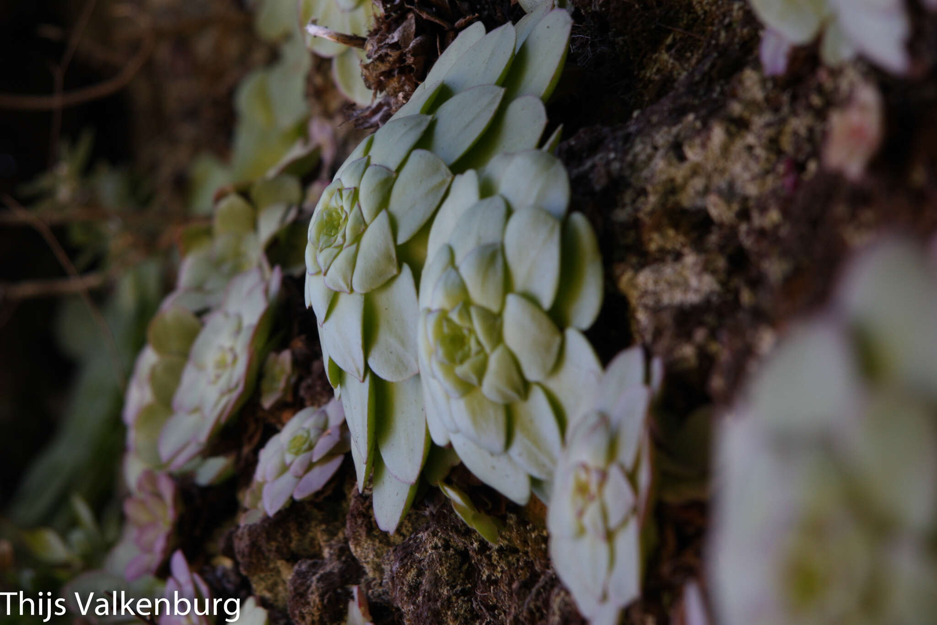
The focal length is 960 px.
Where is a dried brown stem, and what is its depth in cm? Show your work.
Pixel: (336, 35)
Endpoints: (305, 27), (363, 44)
Size in the image = √((363 - 305)² + (44 - 27)²) = 60 px
True size ≈ 1.4 cm
Distance = focal length · true size / size in the image = 960 · 1.4 / 60 = 22.4 cm
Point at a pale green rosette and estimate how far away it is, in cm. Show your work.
Pixel: (399, 229)
Endpoints: (358, 483), (481, 26)
Size in the image = √((481 - 358)² + (483 - 26)²) = 473 px
True size ≈ 9.3 cm
Distance = focal length · true size / size in the image = 960 · 9.3 / 473 = 18.9 cm
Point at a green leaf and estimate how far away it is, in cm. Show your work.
Pixel: (360, 424)
Endpoints: (356, 380), (363, 491)
Size in the image = √((363 - 356)² + (491 - 380)²) = 111 px
True size ≈ 2.2 cm
Distance = focal length · true size / size in the image = 960 · 2.2 / 111 = 19.0 cm
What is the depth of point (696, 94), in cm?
17.6
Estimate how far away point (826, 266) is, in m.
0.141
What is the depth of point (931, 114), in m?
0.138
